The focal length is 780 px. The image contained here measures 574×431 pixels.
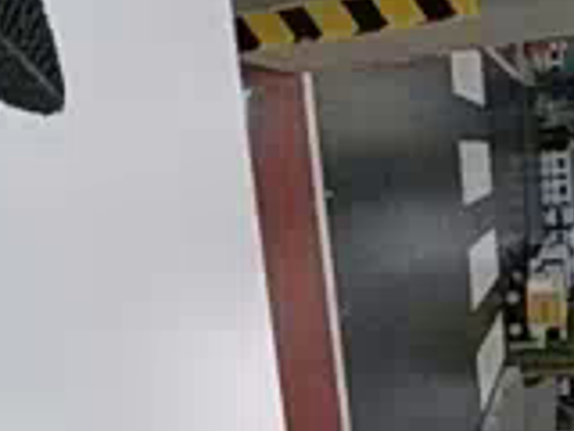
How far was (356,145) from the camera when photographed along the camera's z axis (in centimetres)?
378.6

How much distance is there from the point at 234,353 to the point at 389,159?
3828 mm

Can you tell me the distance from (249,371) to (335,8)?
1771mm

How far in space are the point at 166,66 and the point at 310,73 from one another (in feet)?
9.024

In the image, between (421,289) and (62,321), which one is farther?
(421,289)

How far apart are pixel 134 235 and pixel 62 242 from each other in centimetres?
6.6

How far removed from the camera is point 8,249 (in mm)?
374

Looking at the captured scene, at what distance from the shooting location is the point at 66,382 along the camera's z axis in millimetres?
400

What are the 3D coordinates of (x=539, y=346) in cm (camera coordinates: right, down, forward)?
(275.4, 141.8, 813.9)

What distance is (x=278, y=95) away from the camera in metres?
2.941

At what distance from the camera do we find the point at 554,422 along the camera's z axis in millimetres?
8169

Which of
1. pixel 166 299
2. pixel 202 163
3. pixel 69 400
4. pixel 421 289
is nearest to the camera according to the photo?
pixel 69 400

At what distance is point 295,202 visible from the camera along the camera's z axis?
118.73 inches

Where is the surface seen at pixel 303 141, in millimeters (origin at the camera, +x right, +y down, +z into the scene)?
(72, -285, 3132)

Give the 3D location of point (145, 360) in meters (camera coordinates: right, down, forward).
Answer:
(-0.083, 0.087, 0.467)

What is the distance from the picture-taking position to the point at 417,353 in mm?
4518

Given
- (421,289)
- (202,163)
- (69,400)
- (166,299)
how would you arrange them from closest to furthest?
1. (69,400)
2. (166,299)
3. (202,163)
4. (421,289)

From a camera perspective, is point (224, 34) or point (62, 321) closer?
point (62, 321)

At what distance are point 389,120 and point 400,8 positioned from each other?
2.272 m

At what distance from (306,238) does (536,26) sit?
3.850ft

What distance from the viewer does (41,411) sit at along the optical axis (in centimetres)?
38.0

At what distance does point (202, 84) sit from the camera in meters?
0.570
